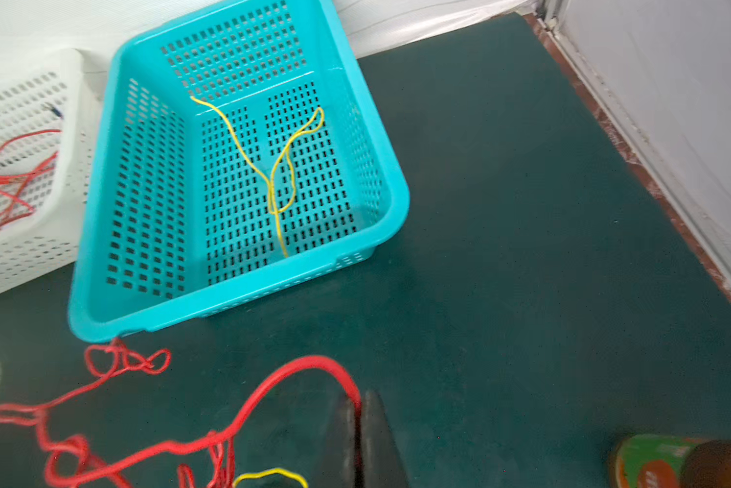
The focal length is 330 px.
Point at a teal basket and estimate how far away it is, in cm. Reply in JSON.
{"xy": [396, 203], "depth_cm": 23.1}
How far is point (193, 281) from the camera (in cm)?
34.6
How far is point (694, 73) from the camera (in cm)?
30.8
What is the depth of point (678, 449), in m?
0.171
